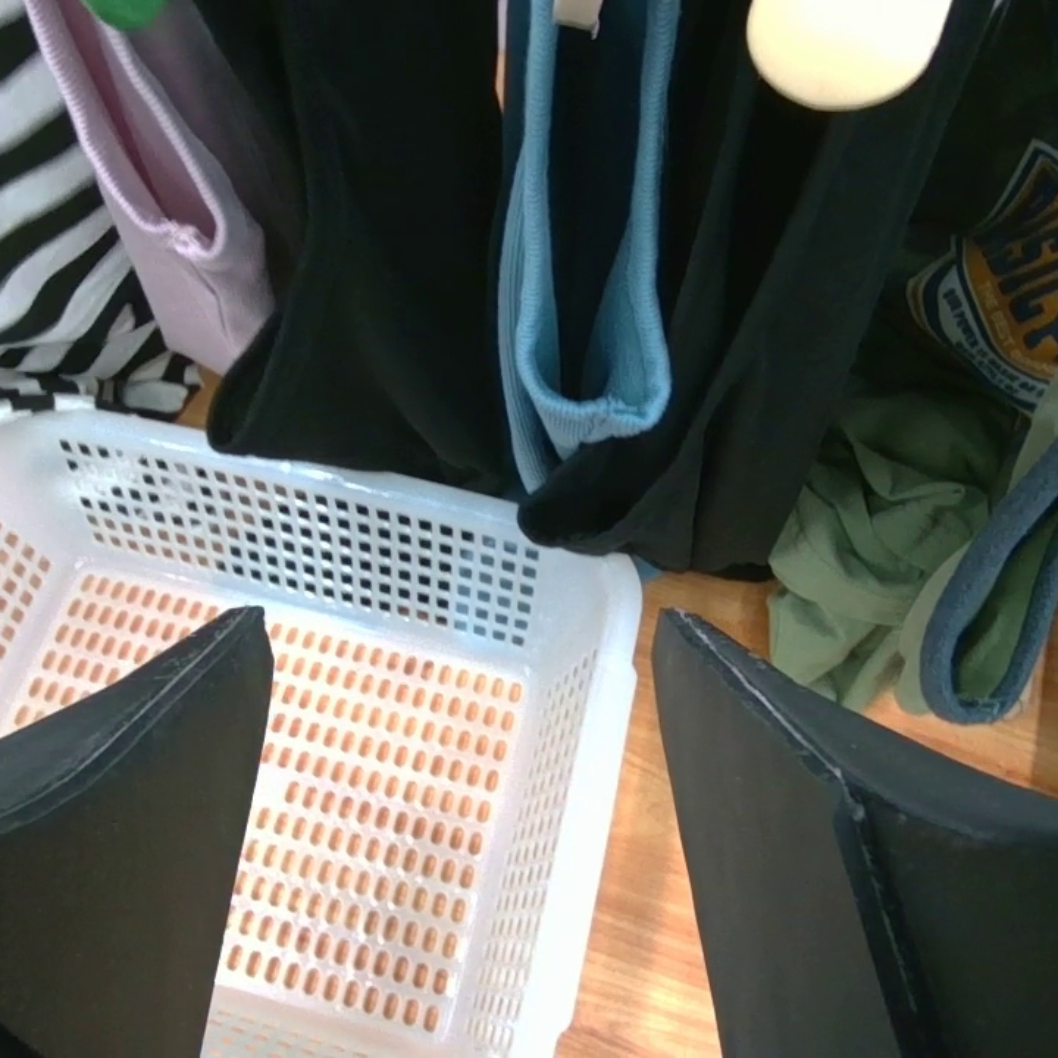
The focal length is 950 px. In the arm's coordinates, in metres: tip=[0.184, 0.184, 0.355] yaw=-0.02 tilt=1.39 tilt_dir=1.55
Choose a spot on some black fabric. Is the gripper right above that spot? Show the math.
Black fabric: pixel (362, 391)
Where the gripper would land: (483, 914)
Offset right in the picture ≈ -0.042 m
Offset up in the picture ≈ 0.165 m
Picture right, in the arm's axes = (cos(yaw), sin(yaw)) = (cos(-0.02), sin(-0.02)) = (1.000, -0.020)
Picture up, in the arm's axes = (-sin(yaw), cos(yaw)) = (0.020, 1.000)
Move = offset right * picture right + offset up * picture up = -0.042 * (1.000, -0.020) + 0.165 * (0.020, 1.000) = (-0.039, 0.166) m
Target = tip + move = (0.184, 0.184) + (-0.039, 0.166) = (0.145, 0.350) m
Distance to move = sqrt((-0.039)^2 + 0.166^2) = 0.171 m
Lined up (within 0.02 m)? 0.171 >= 0.02, so no
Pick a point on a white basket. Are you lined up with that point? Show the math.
White basket: pixel (74, 534)
Where the gripper would land: (483, 914)
Offset right in the picture ≈ -0.223 m
Offset up in the picture ≈ 0.194 m
Picture right, in the arm's axes = (cos(yaw), sin(yaw)) = (cos(-0.02), sin(-0.02)) = (1.000, -0.020)
Picture up, in the arm's axes = (-sin(yaw), cos(yaw)) = (0.020, 1.000)
Move = offset right * picture right + offset up * picture up = -0.223 * (1.000, -0.020) + 0.194 * (0.020, 1.000) = (-0.219, 0.198) m
Target = tip + move = (0.184, 0.184) + (-0.219, 0.198) = (-0.035, 0.382) m
Distance to move = sqrt((-0.219)^2 + 0.198^2) = 0.295 m
Lined up (within 0.02 m)? 0.295 >= 0.02, so no
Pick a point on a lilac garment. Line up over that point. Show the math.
Lilac garment: pixel (185, 225)
Where the gripper would land: (483, 914)
Offset right in the picture ≈ -0.085 m
Offset up in the picture ≈ 0.162 m
Picture right, in the arm's axes = (cos(yaw), sin(yaw)) = (cos(-0.02), sin(-0.02)) = (1.000, -0.020)
Picture up, in the arm's axes = (-sin(yaw), cos(yaw)) = (0.020, 1.000)
Move = offset right * picture right + offset up * picture up = -0.085 * (1.000, -0.020) + 0.162 * (0.020, 1.000) = (-0.082, 0.164) m
Target = tip + move = (0.184, 0.184) + (-0.082, 0.164) = (0.102, 0.348) m
Distance to move = sqrt((-0.082)^2 + 0.164^2) = 0.183 m
Lined up already (within 0.02 m)? 0.183 >= 0.02, so no
